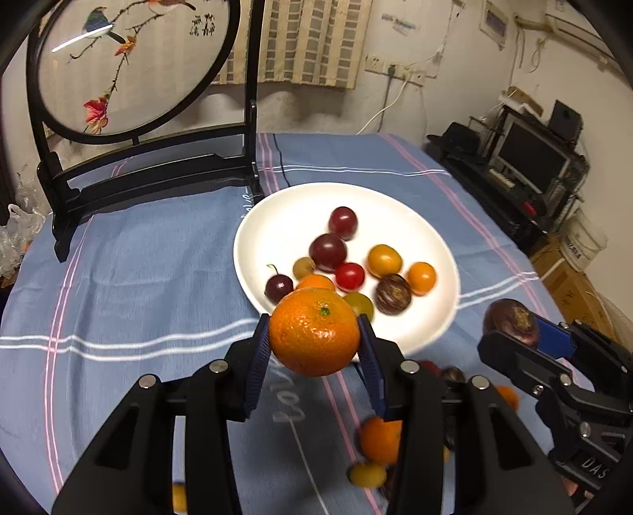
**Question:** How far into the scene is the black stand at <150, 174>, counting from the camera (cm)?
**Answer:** Looks like 28.7 cm.

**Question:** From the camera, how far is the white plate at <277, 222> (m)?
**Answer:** 0.297 m from the camera.

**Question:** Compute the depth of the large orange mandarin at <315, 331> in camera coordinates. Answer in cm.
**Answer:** Maybe 9.6 cm.

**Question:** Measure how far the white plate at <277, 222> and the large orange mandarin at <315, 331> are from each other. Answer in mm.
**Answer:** Roughly 219 mm.

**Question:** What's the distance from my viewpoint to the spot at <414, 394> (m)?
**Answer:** The camera is 0.062 m from the spot at <414, 394>.

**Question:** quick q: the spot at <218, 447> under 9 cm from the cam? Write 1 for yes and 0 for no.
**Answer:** 1

